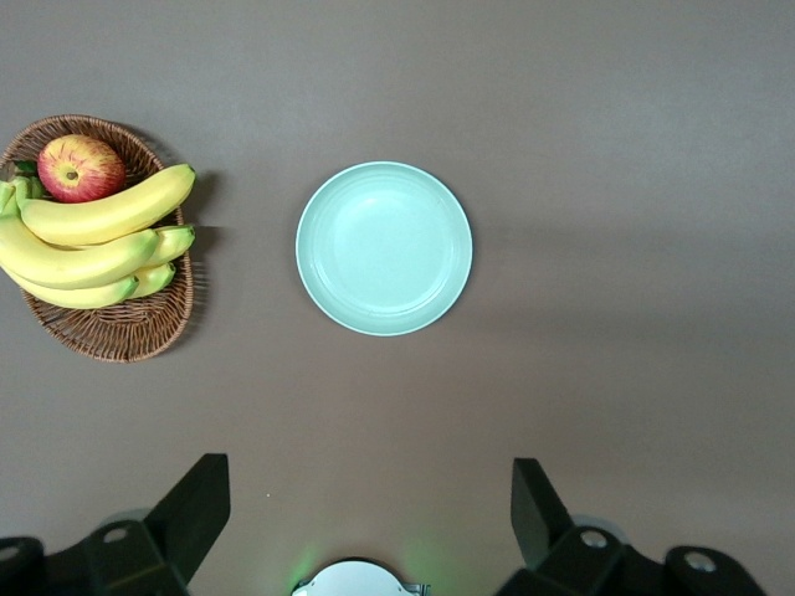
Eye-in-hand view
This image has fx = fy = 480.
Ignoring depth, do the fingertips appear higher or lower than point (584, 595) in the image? In the image, the fingertips appear higher than point (584, 595).
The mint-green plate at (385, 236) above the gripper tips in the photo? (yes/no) Yes.
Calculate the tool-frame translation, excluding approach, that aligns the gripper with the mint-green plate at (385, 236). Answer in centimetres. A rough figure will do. 1 centimeter to the left and 10 centimeters up.
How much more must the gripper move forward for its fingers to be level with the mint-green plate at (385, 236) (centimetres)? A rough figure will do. 41 centimeters.
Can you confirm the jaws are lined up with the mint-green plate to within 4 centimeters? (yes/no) No.
